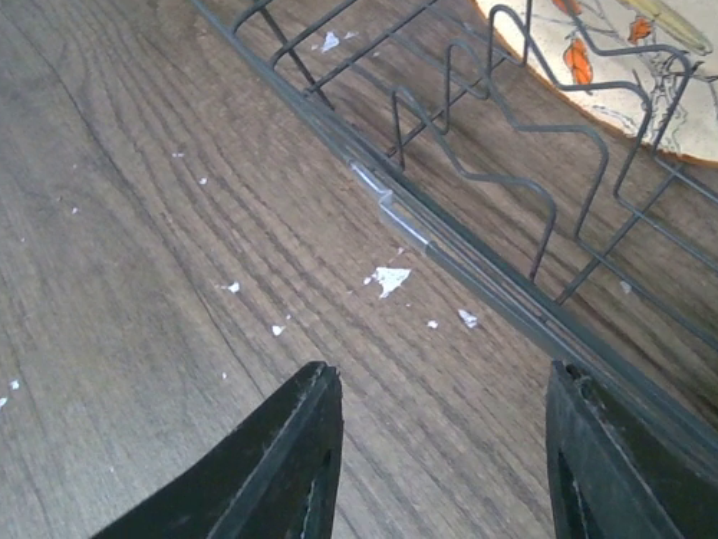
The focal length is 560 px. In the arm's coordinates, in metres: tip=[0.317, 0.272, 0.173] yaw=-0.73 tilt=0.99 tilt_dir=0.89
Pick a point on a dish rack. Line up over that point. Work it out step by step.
Dish rack: at (579, 247)
Going straight down, the gripper lands at: (469, 476)
Error right in the image ~ 0.056 m
Error up in the image ~ 0.100 m
Image right, in the arm's axes = (cos(yaw), sin(yaw)) = (cos(-0.73), sin(-0.73)) = (0.745, -0.667)
Image up, in the arm's axes = (-sin(yaw), cos(yaw)) = (0.667, 0.745)
Move = error right * image right + error up * image up = 0.056 * (0.745, -0.667) + 0.100 * (0.667, 0.745) = (0.108, 0.037) m
New position = tip + move = (0.317, 0.272) + (0.108, 0.037) = (0.425, 0.309) m
Length of the move = sqrt(0.108**2 + 0.037**2) = 0.114 m
Lined up already (within 0.02 m)? 0.114 >= 0.02, so no
